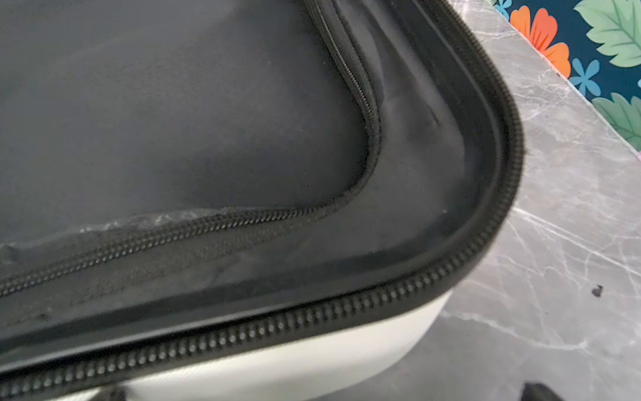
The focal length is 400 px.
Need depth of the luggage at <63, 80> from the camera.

about 14.8 cm

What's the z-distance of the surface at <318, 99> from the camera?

about 13.9 cm

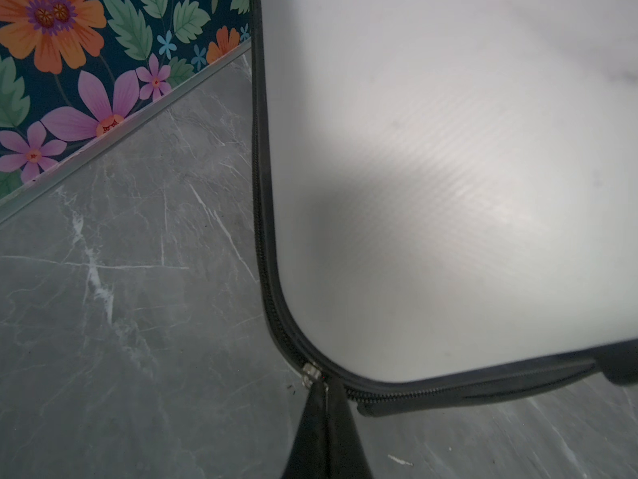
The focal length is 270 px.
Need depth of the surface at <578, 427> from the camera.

about 21.9 cm

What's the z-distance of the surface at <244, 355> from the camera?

about 21.1 cm

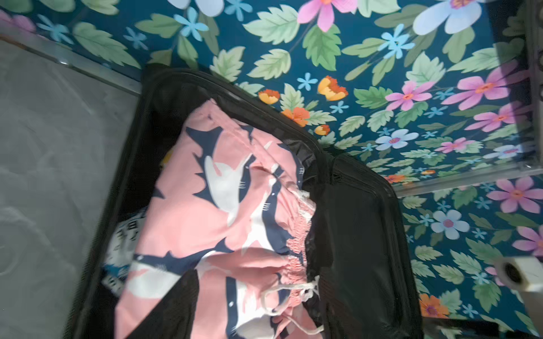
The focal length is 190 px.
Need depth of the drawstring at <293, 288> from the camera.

about 25.4 cm

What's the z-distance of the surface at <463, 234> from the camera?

about 57.6 cm

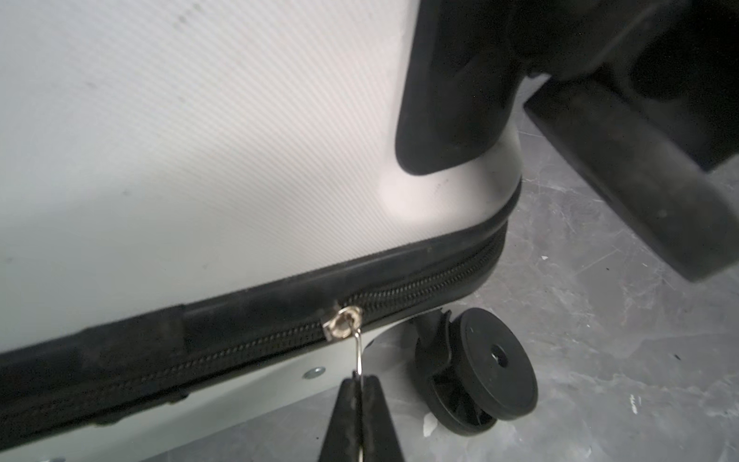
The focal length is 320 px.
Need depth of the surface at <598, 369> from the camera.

about 24.0 cm

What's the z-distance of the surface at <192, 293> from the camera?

about 8.3 cm

